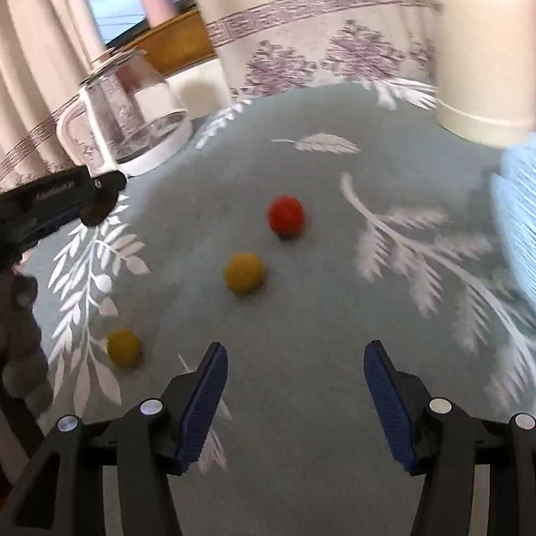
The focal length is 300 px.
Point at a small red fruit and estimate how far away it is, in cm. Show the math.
Pixel: (286, 212)
Edge pixels: (285, 195), (285, 238)
Apparent size = 238 - 195 = 43 px
Actual size ≈ 3.1 cm
Depth = focal length · actual size / apparent size = 300 · 3.1 / 43 = 21.6 cm
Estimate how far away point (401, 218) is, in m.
0.205
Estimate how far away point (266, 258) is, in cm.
21.7
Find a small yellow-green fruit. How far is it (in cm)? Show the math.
Pixel: (245, 272)
Edge pixels: (235, 293), (254, 253)
Apparent size = √((254 - 235)² + (293 - 253)²) = 44 px
Actual size ≈ 2.9 cm
Depth = focal length · actual size / apparent size = 300 · 2.9 / 44 = 19.8 cm
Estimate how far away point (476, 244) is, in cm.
17.5
